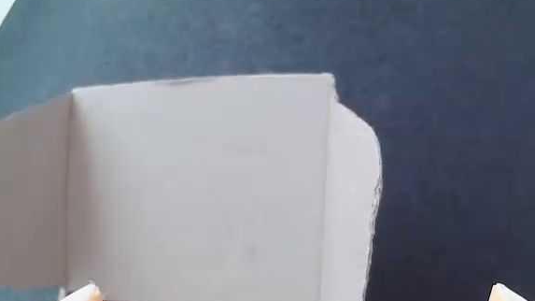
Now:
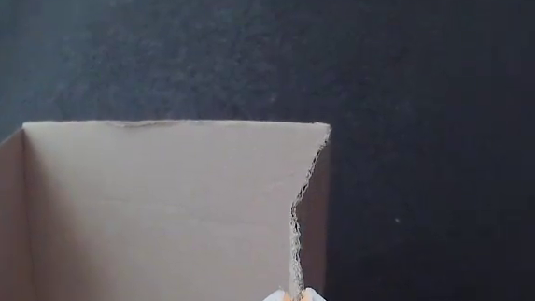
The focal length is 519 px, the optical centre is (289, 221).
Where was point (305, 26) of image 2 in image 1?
[299, 38]
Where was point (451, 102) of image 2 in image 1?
[423, 98]
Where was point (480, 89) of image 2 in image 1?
[448, 87]
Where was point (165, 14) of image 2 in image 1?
[174, 27]
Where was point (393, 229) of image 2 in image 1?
hidden
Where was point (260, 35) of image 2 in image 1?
[260, 45]
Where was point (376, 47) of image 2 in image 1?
[360, 54]
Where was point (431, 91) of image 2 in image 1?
[406, 89]
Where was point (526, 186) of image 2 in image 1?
[488, 163]
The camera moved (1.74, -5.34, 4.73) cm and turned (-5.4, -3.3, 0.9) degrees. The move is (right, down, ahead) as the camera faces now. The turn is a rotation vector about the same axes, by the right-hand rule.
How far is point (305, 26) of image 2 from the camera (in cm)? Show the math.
Same point in image 1: (299, 38)
Lens distortion: too large to triangulate
Depth by eye ≈ 35.4 cm
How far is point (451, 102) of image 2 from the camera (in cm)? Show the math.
Same point in image 1: (423, 98)
Lens distortion: too large to triangulate
Depth by eye ≈ 30.3 cm
